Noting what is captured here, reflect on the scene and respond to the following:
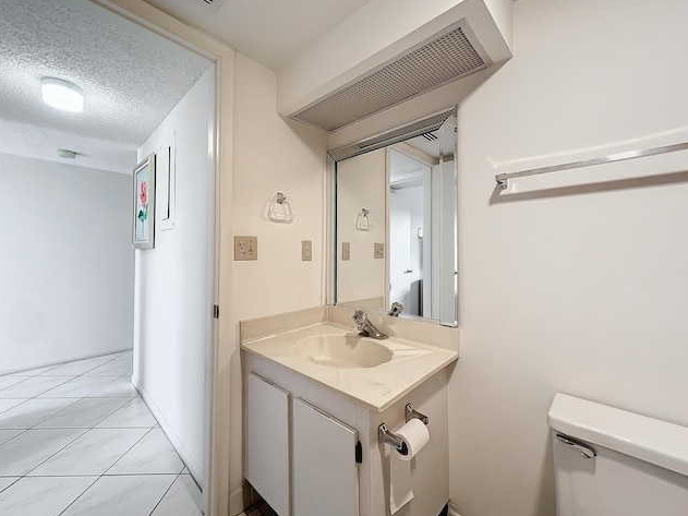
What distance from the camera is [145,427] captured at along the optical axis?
203 centimetres

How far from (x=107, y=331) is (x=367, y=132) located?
157 inches

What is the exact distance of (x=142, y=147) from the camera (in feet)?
8.46

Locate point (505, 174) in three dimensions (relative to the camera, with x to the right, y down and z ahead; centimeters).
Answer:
(61, -32, 106)

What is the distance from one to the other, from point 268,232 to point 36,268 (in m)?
3.38

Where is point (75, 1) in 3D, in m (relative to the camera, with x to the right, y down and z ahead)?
(-0.88, -0.84, 0.93)

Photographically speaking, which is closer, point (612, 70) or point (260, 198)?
point (612, 70)

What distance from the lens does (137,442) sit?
1863 mm

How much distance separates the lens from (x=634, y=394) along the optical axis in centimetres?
85

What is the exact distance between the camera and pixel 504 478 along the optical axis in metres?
1.08

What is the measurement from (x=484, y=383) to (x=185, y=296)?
1594 mm

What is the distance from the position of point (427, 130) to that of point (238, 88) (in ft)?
3.06

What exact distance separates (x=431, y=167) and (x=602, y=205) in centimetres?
67

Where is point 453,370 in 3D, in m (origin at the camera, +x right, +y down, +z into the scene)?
(0.47, 0.49, 1.21)

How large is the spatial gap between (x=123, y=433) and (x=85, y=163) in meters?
2.93

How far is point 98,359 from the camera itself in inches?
132

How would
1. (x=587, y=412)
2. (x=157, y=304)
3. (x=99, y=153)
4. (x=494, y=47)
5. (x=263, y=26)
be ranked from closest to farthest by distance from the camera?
(x=587, y=412) → (x=494, y=47) → (x=263, y=26) → (x=157, y=304) → (x=99, y=153)

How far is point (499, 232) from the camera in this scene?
1.09 meters

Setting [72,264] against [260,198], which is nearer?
[260,198]

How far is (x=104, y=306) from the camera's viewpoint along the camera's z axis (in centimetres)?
350

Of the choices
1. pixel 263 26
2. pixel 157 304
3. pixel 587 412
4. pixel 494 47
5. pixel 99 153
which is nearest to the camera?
pixel 587 412

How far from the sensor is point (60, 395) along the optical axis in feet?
8.12
